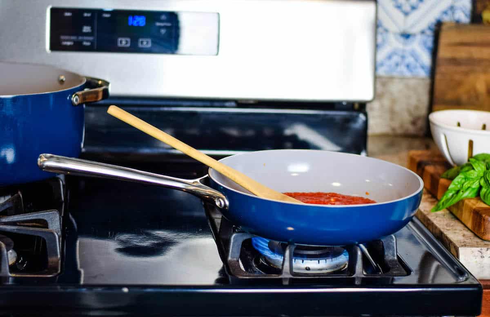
From where the picture was taken, the wooden spoon is about 1.05 m away.
In this image, the depth of the frying pan's stainless steel handle seen at (128, 176) is roughly 0.99 m.
The oven control panel lies at roughly 1.31 m from the camera.
From the lens, point (379, 118) is about 1.61 m away.
The picture puts point (49, 72) at a depth of 1.27 m.
Comparing point (344, 37) with point (14, 125), the object at greater depth is point (344, 37).
